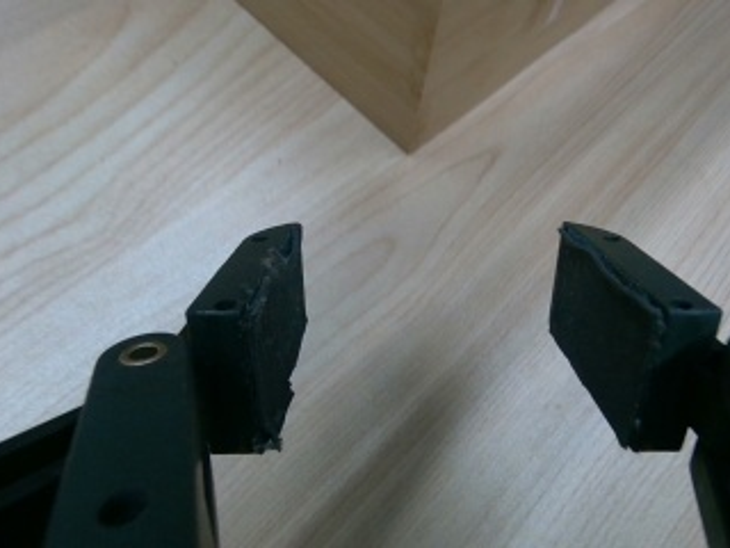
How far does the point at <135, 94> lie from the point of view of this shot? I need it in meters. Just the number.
0.162
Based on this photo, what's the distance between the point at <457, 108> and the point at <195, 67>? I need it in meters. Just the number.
0.088
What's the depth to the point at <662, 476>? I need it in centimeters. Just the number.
12.4
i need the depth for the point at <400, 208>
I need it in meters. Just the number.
0.151
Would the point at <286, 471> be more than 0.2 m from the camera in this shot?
no
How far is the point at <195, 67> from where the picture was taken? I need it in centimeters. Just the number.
16.7
